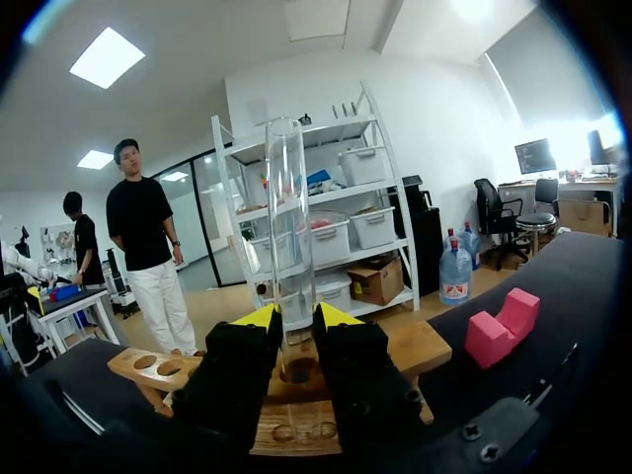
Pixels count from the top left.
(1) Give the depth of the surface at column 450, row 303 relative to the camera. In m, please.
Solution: ~1.196m
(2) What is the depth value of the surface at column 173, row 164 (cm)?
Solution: ~311.9cm
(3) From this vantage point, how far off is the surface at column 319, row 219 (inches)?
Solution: ~47.7in
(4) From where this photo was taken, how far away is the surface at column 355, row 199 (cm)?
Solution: ~176.3cm
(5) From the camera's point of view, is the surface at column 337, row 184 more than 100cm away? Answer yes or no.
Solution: Yes
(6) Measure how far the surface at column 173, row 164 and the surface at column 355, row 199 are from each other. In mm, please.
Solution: ~3248mm
